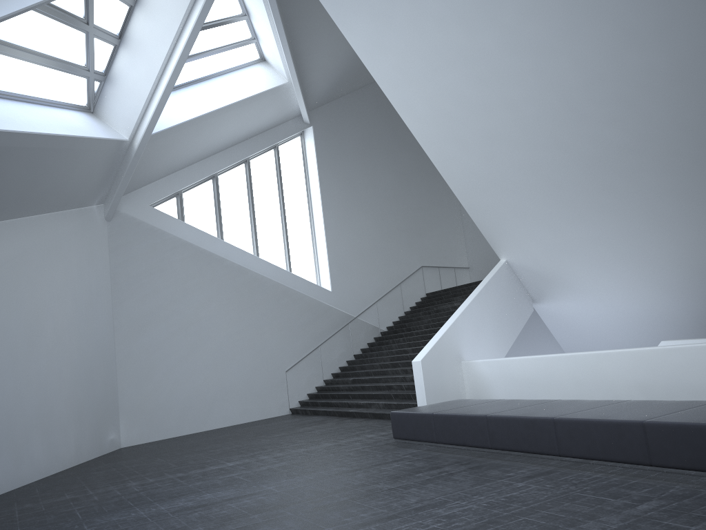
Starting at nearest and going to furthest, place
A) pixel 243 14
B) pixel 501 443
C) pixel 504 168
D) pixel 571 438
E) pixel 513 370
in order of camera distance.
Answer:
pixel 571 438
pixel 501 443
pixel 513 370
pixel 504 168
pixel 243 14

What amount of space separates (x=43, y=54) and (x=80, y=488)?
7.41m

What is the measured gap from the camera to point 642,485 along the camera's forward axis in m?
5.88

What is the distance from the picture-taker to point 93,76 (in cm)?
1283

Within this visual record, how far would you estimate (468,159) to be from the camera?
14313 millimetres

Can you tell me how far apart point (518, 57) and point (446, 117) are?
294cm

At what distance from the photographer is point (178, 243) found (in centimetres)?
1676

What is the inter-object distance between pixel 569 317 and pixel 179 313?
11412 millimetres

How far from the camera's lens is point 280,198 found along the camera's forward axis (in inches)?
806

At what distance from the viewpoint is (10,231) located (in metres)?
11.3

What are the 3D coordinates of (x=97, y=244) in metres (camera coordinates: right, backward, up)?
(-6.14, -14.70, 0.49)

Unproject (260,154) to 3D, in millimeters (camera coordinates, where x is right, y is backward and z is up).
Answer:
(-3063, -20199, 3633)

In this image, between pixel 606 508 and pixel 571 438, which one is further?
pixel 571 438

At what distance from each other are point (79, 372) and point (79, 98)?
231 inches

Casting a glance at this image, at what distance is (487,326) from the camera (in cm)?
1578

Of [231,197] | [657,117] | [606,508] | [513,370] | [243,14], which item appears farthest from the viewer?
[231,197]

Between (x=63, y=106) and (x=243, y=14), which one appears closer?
(x=63, y=106)

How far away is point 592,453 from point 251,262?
13.3 metres

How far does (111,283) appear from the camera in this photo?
1519cm

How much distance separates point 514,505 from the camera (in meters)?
5.72

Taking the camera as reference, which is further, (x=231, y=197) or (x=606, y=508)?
(x=231, y=197)

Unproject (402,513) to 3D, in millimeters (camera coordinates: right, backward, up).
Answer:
(484, -5916, -2398)

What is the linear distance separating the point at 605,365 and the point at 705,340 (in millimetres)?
1795
